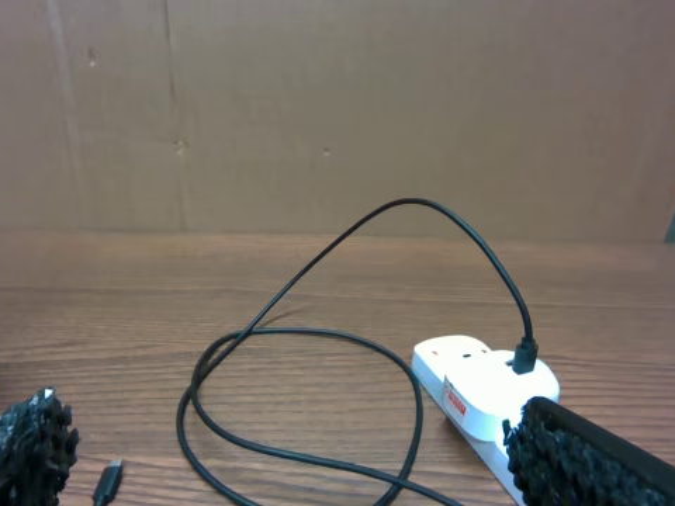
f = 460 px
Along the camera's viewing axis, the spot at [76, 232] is 61 cm out.
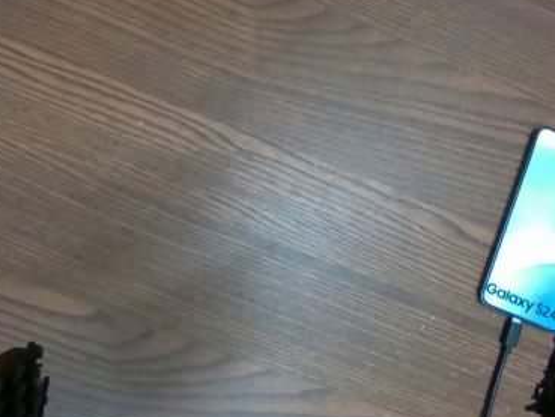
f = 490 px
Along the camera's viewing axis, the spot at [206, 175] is 37 cm out.
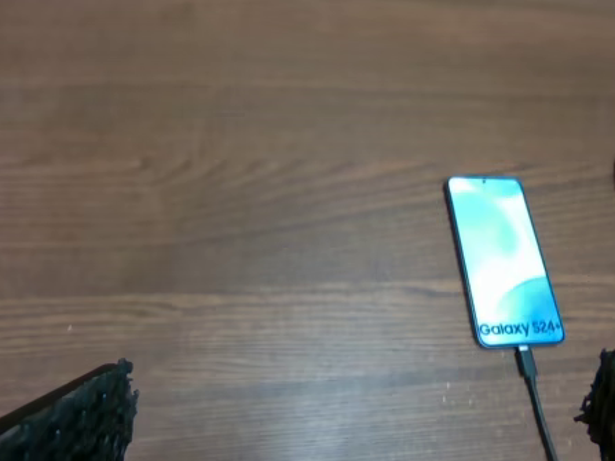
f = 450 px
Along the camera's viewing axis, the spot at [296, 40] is 48 cm out.
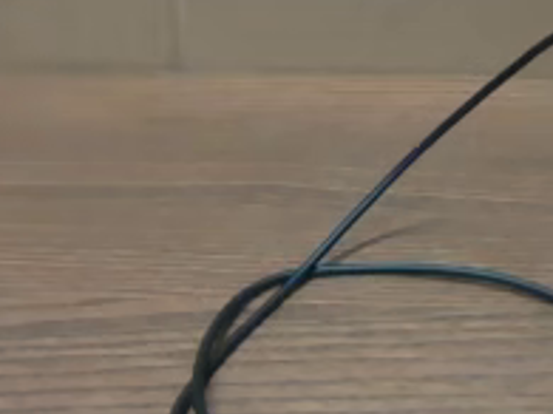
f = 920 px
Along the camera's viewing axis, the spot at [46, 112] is 60 cm out.
